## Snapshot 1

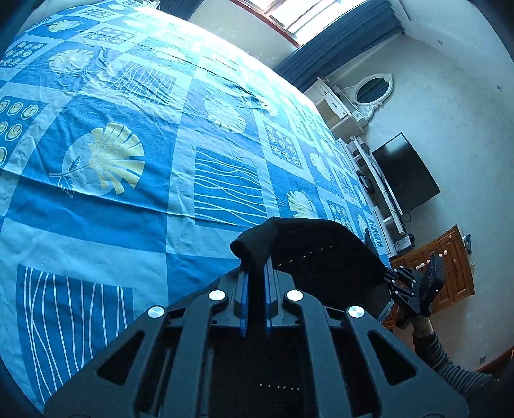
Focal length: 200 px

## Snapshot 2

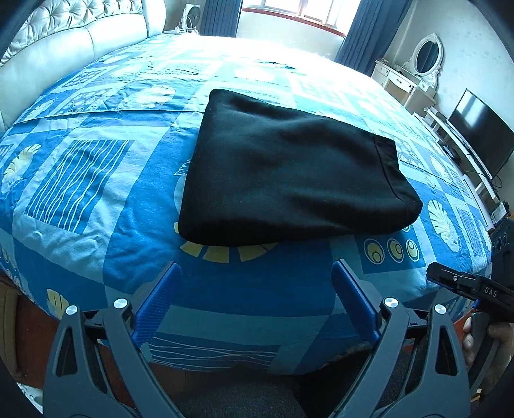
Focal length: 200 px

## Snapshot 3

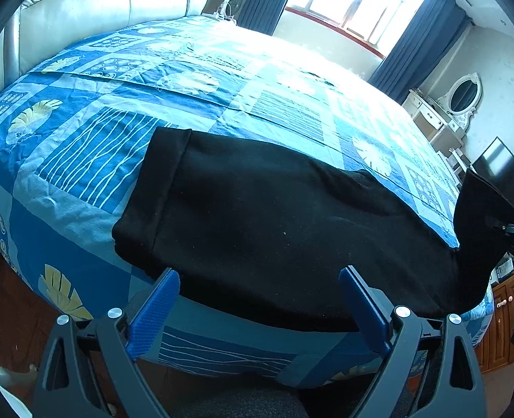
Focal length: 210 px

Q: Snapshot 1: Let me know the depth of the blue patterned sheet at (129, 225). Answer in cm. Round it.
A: 19cm
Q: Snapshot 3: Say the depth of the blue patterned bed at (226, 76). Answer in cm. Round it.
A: 42cm
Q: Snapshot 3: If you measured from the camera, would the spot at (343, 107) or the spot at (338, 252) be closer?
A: the spot at (338, 252)
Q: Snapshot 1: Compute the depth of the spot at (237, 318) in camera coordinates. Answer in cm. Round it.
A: 7cm
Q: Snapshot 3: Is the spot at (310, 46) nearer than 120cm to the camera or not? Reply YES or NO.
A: NO
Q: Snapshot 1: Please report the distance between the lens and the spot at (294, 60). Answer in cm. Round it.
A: 231cm
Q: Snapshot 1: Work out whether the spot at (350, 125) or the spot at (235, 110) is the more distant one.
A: the spot at (350, 125)
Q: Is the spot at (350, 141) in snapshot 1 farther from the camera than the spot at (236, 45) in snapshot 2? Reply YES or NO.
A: YES
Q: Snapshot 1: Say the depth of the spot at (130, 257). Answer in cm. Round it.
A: 18cm
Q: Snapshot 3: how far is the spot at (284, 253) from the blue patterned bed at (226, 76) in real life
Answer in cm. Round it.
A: 44cm
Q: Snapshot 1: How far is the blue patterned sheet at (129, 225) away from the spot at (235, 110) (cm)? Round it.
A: 43cm
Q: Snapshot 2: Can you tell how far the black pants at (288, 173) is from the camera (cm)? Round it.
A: 19cm
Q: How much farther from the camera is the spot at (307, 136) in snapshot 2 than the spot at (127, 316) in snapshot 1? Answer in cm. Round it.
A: 8cm
